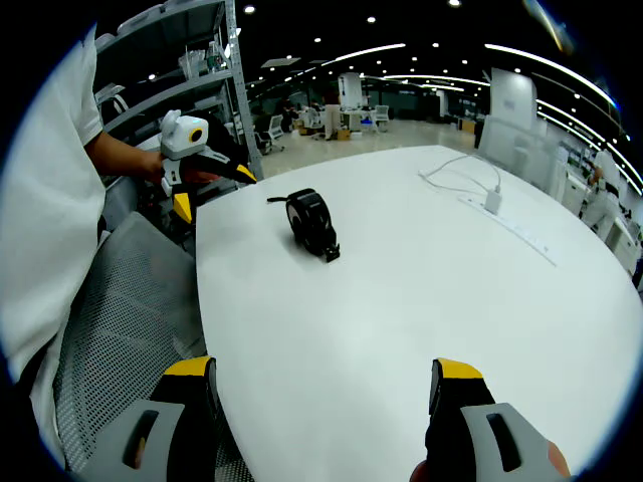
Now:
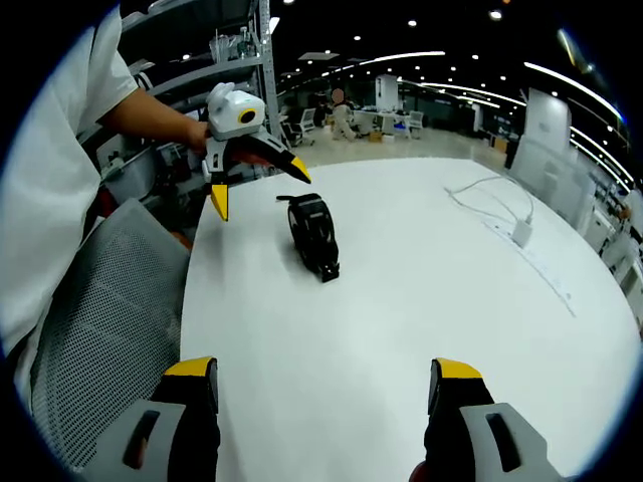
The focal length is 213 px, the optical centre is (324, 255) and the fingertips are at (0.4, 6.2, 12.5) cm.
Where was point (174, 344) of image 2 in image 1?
[195, 345]
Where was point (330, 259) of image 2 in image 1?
[330, 242]
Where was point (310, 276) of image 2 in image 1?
[314, 259]
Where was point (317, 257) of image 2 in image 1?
[319, 242]
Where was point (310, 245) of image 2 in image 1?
[311, 233]
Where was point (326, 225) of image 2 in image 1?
[324, 212]
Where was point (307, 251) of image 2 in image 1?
[309, 238]
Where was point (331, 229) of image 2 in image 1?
[328, 216]
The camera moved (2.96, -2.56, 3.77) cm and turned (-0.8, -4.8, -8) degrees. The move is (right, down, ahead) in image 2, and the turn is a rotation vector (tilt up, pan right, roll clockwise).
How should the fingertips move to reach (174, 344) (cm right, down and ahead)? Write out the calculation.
Match in image 1: (195, 345)
Lens distortion: too large to triangulate
Estimated depth ≈ 21.9 cm
Right of the camera ≈ -20.4 cm
Down from the camera ≈ 12.2 cm
Offset = (right, down, depth) - fingertips = (-20.4, 12.2, 21.9) - (0.4, 6.2, 12.5) = (-20.8, 6.0, 9.4) cm
Would closing now pinch that exact spot? no
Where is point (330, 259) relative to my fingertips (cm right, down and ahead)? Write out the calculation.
Match in image 1: (330, 242)
Lens distortion: small
Corrected for the turn = (330, 242) rotated by (0.8, 4.8, 8) degrees = (350, 241)
Parallax in x = 350 - 330 = 20 px
Pixels from centre = 350 - 324 = 26 px
Depth = (focal length × move right - pixels from centre × move ahead) / parallax = (213 × 2.96 - 26 × 3.77) / 20 = (630.48 - 98.02) / 20 = 532.46 / 20 = 26.6 cm
Right of the camera = (x - centre x) × depth / focal length = (330 - 324) × 26.6 / 213 = 0.7 cm
Down from the camera = (y - centre y) × depth / focal length = (259 - 255) × 26.6 / 213 = 0.5 cm
Offset = (right, down, depth) - fingertips = (0.7, 0.5, 26.6) - (0.4, 6.2, 12.5) = (0.3, -5.7, 14.1) cm
Would closing now pinch that exact spot? no
